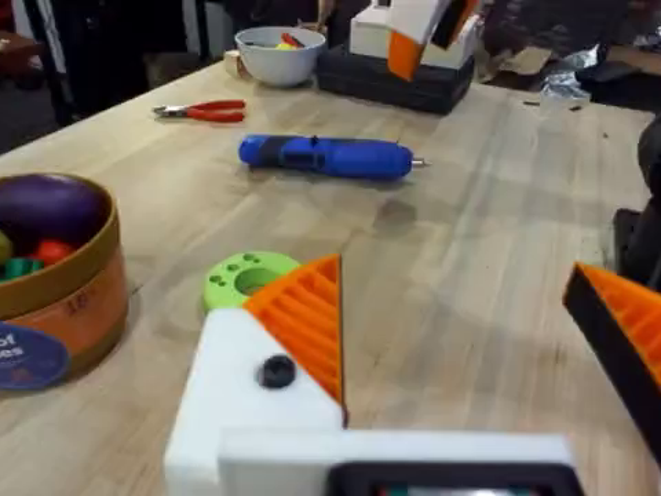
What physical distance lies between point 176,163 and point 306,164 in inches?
6.39

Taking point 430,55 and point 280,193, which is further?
point 430,55

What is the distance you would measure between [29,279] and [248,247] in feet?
0.72

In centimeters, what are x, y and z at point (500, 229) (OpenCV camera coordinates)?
(17.8, -1.9, 52.4)

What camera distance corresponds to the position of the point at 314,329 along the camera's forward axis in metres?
0.15

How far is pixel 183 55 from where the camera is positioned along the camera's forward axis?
2.47m

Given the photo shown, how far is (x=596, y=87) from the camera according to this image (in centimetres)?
142.5

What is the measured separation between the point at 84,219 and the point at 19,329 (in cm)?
9.4

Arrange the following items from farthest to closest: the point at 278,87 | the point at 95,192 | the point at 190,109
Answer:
1. the point at 278,87
2. the point at 190,109
3. the point at 95,192

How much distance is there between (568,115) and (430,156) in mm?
314

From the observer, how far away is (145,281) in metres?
0.44

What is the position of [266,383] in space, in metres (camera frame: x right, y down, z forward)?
(-0.016, 0.034, 0.126)

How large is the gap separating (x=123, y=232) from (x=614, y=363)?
1.467 ft

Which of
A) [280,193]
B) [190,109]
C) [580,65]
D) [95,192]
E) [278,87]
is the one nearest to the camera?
[95,192]

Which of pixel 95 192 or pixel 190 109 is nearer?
pixel 95 192

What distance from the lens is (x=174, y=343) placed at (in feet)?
1.24

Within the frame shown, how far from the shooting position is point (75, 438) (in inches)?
12.25

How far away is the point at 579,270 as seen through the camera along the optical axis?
0.18 metres

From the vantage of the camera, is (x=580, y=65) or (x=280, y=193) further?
(x=580, y=65)

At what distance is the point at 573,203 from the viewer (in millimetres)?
577

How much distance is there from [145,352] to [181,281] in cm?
8.3

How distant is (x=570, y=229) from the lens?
530mm

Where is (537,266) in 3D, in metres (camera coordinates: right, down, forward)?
(0.197, 0.018, 0.475)
